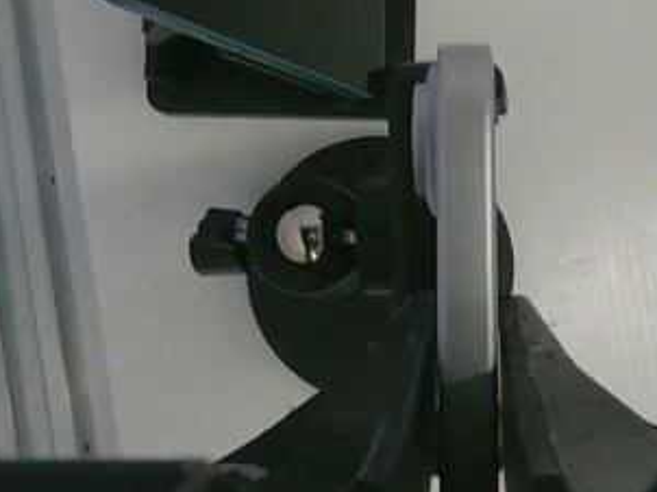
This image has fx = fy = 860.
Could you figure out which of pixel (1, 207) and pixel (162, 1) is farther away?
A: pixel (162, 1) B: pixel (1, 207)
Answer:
B: pixel (1, 207)
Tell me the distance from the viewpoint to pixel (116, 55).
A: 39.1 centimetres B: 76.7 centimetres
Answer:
A: 39.1 centimetres
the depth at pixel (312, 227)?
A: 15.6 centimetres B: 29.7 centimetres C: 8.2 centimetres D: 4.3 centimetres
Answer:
B: 29.7 centimetres
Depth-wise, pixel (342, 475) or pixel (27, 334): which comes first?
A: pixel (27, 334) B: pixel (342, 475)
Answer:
B: pixel (342, 475)
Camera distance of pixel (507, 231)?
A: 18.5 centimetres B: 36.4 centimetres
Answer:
B: 36.4 centimetres
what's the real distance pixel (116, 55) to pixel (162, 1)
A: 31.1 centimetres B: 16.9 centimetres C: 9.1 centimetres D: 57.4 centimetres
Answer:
B: 16.9 centimetres
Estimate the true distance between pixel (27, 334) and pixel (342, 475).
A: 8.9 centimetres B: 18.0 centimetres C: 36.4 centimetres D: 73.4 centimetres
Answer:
C: 36.4 centimetres
